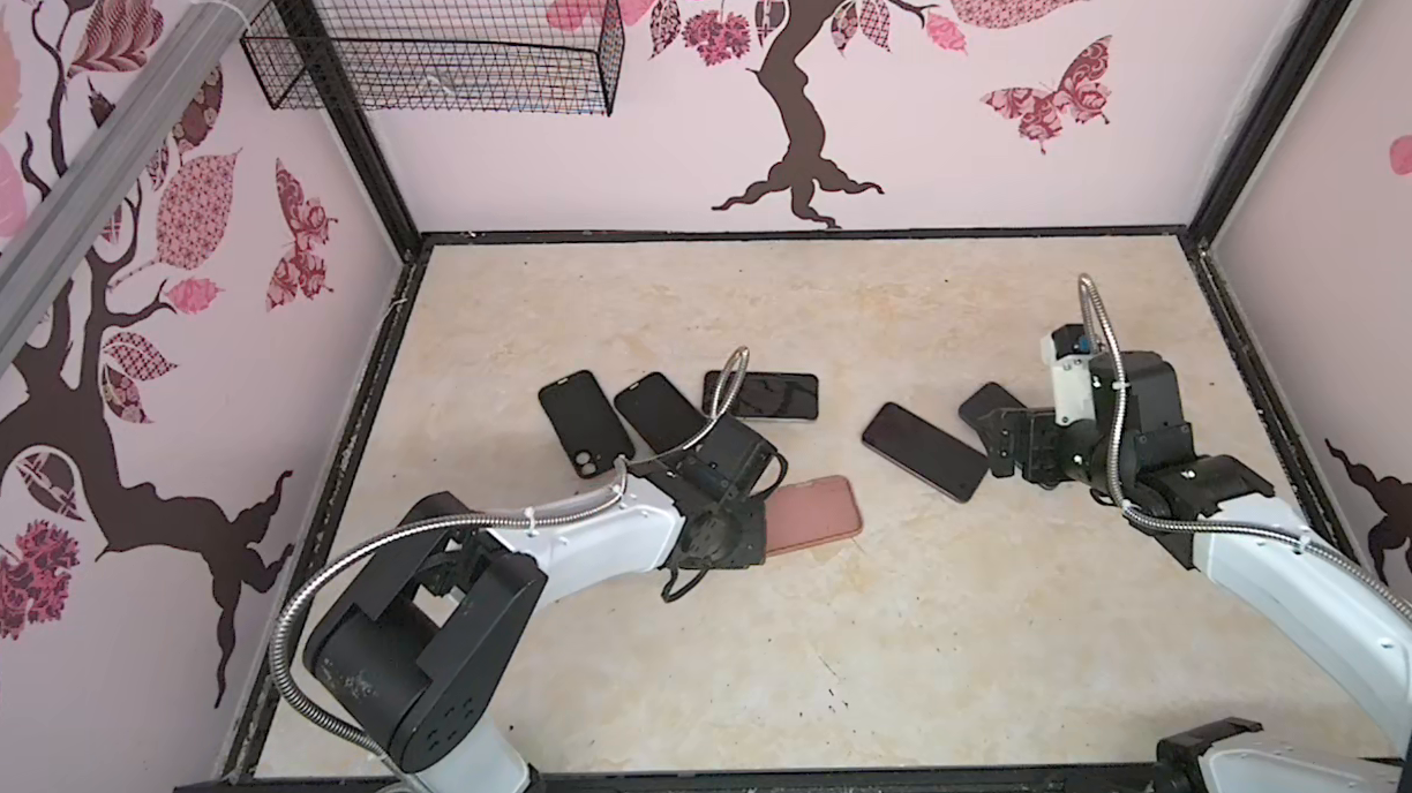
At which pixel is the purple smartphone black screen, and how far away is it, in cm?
(930, 450), 101.7 cm
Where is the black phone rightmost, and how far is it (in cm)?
(989, 399), 105.3 cm
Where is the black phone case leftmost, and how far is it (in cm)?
(579, 415), 103.5 cm
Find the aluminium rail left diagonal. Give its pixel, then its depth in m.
(117, 175), 0.674 m
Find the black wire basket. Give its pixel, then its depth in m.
(380, 21), 0.968 m
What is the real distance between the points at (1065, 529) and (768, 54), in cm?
67.6
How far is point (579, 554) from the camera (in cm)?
54.7
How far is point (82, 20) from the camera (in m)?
0.689
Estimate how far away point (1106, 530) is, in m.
0.935
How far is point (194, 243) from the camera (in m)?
0.820
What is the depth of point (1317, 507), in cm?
101.3
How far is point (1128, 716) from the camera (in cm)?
82.0
